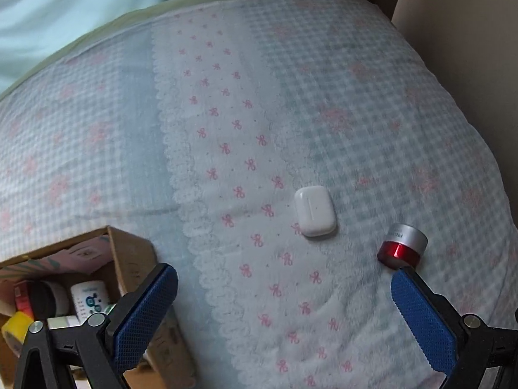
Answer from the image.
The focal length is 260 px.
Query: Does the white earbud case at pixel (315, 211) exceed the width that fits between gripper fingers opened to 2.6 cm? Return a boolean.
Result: True
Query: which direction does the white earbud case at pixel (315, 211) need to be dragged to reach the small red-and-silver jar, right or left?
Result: right
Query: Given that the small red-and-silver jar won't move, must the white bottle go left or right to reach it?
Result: right
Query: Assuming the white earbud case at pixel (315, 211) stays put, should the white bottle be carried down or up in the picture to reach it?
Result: up
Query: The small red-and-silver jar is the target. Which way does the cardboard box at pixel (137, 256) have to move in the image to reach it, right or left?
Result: right
